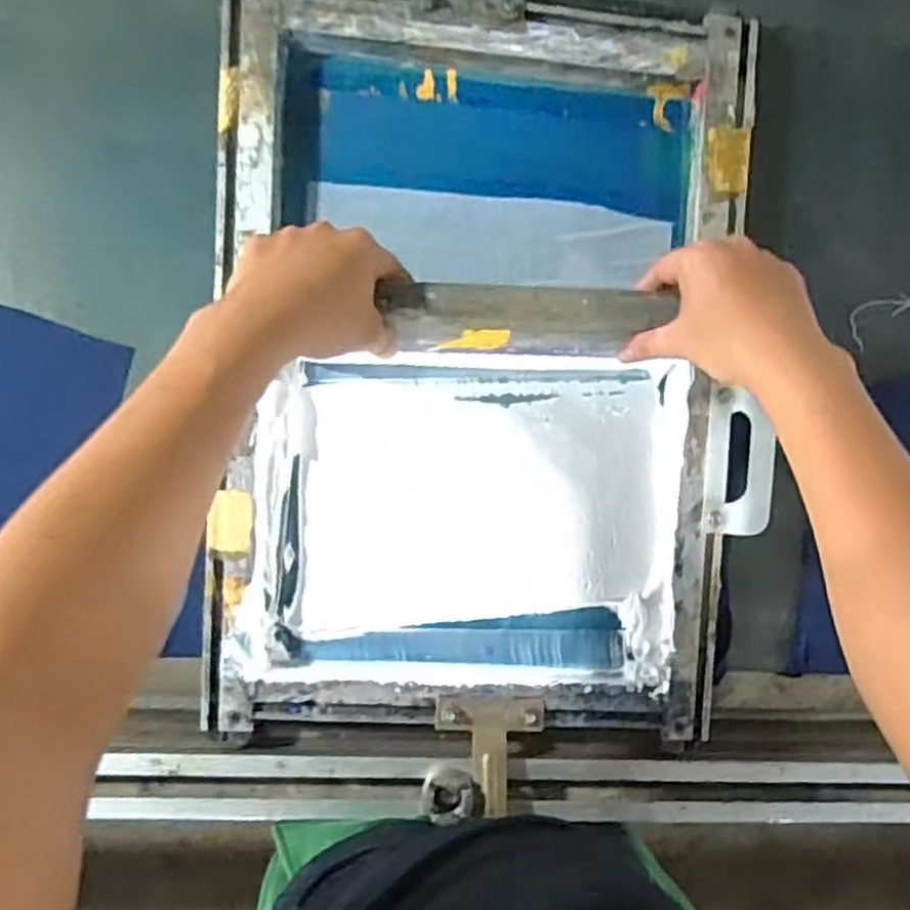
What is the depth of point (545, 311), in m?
0.51
